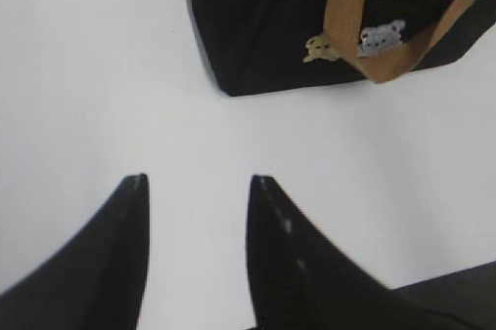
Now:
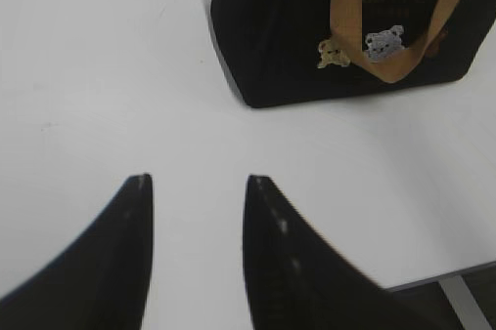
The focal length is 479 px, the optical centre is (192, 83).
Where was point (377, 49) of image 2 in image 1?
[371, 44]
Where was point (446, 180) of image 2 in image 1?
[426, 183]
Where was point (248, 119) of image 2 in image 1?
[225, 106]
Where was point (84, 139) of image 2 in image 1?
[35, 133]
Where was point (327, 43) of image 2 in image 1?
[316, 39]
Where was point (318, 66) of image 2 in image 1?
[304, 60]
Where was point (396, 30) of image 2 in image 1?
[397, 25]
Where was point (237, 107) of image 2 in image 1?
[212, 92]
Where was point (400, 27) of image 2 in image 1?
[402, 22]
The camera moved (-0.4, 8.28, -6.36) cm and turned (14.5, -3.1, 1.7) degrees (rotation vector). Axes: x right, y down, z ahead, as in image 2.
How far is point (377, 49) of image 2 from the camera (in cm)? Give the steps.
Match in image 1: (371, 44)
Lens distortion: small
Without the rotation = (371, 44) rotated by (-14.5, 3.1, -1.7) degrees = (404, 161)
Shift in y = 161 - 49 = 112 px
Pixels from centre = 161 - 83 = 78 px
Depth = (focal length · move down - pixels from centre · move ahead) / shift = (479 · 8.28 - 78 · (-6.36)) / 112 = (3966.12 - (-496.08)) / 112 = 4462.2 / 112 = 39.8 cm
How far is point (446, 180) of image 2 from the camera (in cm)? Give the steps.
Match in image 1: (426, 183)
Lens distortion: small
Without the rotation = (426, 183) rotated by (-14.5, 3.1, -1.7) degrees = (488, 316)
Shift in y = 316 - 180 = 136 px
Pixels from centre = 316 - 83 = 233 px
Depth = (focal length · move down - pixels from centre · move ahead) / shift = (479 · 8.28 - 233 · (-6.36)) / 136 = (3966.12 - (-1481.88)) / 136 = 5448 / 136 = 40.1 cm
